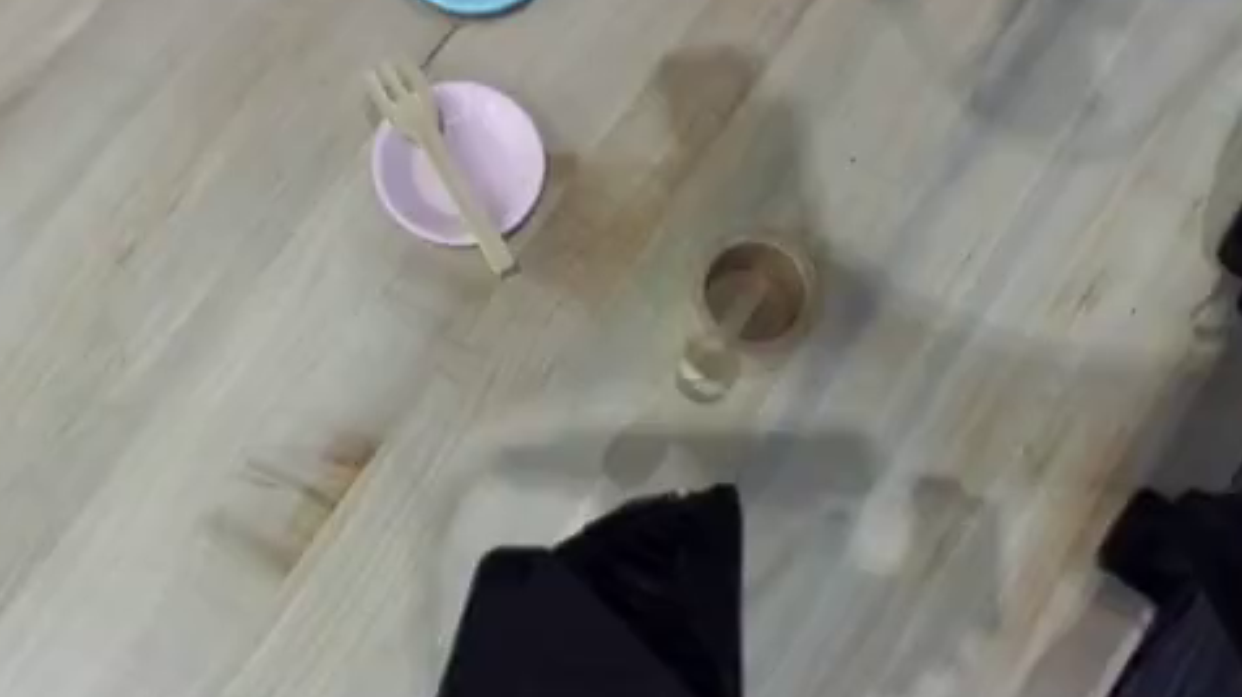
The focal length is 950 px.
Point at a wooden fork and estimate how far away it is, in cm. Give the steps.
Location: (400, 90)
Edges: (382, 66), (500, 231)
Span in the image = sqrt((500 - 382)^2 + (231 - 66)^2) = 203 px
Physical span: about 10.0 cm
Distance = focal length * physical span / span in the image = 950 * 10.0 / 203 = 46.8 cm
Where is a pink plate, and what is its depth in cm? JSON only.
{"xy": [494, 134], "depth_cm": 45.4}
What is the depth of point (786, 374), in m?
0.47
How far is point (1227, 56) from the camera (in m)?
0.51
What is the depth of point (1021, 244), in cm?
48.6
